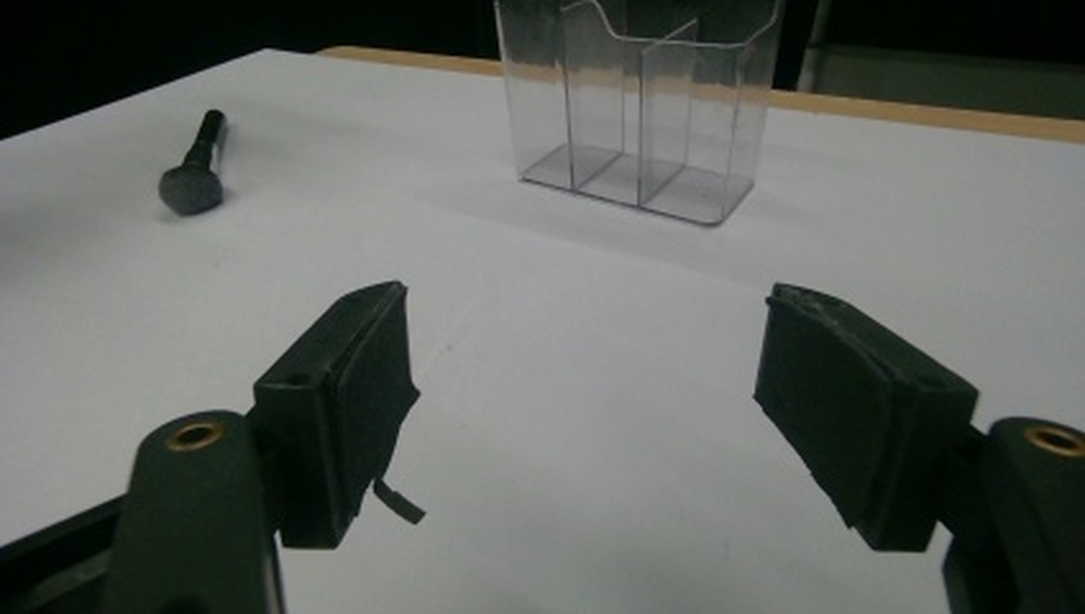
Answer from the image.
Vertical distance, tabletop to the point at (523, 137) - 2.9 cm
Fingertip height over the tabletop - 7.6 cm
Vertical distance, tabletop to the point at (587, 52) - 7.8 cm
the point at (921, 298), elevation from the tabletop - 0.0 cm
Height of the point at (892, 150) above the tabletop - 0.0 cm
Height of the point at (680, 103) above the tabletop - 6.1 cm
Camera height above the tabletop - 15.3 cm
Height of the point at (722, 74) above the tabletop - 7.5 cm
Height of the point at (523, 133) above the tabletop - 3.1 cm
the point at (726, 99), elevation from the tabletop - 6.5 cm
